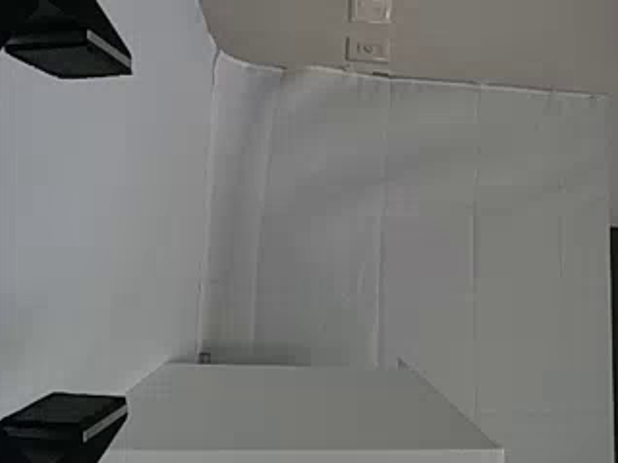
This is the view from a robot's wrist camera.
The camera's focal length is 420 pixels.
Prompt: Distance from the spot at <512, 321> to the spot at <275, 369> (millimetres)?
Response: Estimated: 624 mm.

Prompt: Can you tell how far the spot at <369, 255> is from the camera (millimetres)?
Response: Maybe 967 mm.

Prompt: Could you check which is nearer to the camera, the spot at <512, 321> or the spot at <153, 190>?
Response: The nearer one is the spot at <153, 190>.

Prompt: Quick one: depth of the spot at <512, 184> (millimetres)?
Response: Around 1004 mm.

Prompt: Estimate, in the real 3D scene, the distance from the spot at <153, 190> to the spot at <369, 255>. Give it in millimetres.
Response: It comes to 528 mm.

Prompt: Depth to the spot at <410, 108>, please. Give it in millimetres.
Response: About 1010 mm.

